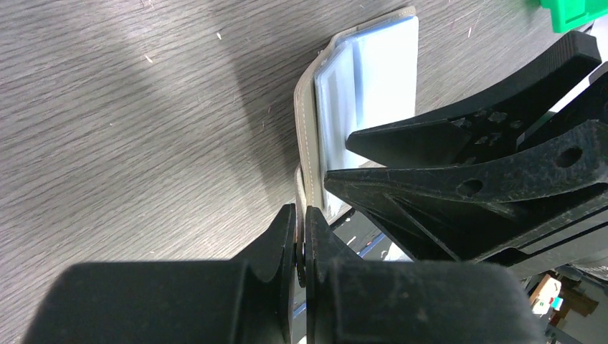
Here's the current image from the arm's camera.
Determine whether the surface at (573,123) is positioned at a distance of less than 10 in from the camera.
Yes

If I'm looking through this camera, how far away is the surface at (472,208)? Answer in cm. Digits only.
13.7

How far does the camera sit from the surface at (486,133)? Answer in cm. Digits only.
15.7

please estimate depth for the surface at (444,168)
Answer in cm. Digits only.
13.6

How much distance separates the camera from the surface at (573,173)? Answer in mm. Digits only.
93

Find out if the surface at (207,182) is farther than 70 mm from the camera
Yes

